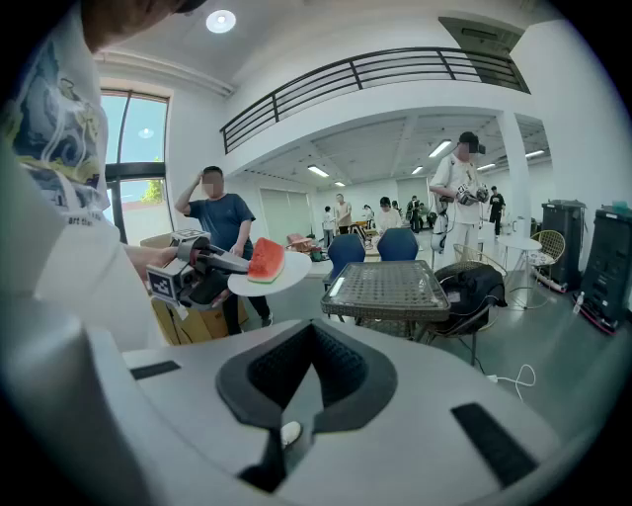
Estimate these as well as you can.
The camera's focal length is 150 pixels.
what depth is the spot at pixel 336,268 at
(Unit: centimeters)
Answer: 181.7 cm
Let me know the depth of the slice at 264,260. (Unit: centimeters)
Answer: 25.5 cm
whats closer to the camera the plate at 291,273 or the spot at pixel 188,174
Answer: the plate at 291,273
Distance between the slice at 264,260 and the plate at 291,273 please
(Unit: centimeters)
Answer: 5.4 cm
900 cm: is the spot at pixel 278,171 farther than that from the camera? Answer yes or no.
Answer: no
